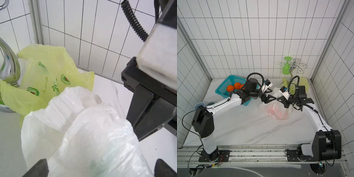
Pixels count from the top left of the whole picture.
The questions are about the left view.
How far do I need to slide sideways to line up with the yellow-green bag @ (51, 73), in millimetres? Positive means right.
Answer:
-137
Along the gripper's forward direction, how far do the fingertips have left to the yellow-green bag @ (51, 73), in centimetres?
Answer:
27.8
